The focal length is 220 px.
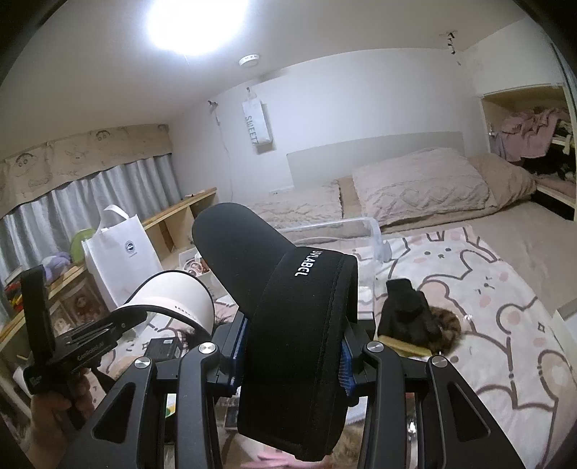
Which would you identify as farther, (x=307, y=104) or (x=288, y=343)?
(x=307, y=104)

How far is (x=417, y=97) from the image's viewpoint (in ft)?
3.060

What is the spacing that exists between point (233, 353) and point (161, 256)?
140.0 centimetres

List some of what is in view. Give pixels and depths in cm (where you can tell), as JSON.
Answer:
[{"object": "black glove", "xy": [404, 314], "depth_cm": 41.2}, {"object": "black visor", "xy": [289, 307], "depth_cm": 9.5}, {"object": "bed", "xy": [487, 289]}]

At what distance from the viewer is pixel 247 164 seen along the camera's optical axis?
4.515 ft

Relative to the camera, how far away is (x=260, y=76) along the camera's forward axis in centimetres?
107.1

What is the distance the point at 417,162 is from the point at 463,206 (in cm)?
33.6

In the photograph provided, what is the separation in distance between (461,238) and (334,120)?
941 millimetres

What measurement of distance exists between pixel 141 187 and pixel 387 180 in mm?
1444

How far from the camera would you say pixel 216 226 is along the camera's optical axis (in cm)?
14.9

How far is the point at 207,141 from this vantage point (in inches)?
53.00

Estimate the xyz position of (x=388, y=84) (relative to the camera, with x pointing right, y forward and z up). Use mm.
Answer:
(575, 945, 956)

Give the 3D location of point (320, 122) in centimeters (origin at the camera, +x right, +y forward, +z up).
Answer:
(17.9, 115.4, 74.3)

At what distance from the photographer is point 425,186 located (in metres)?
0.845

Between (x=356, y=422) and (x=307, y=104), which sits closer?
(x=356, y=422)

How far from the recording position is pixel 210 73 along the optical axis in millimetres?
850

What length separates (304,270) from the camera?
0.107 meters
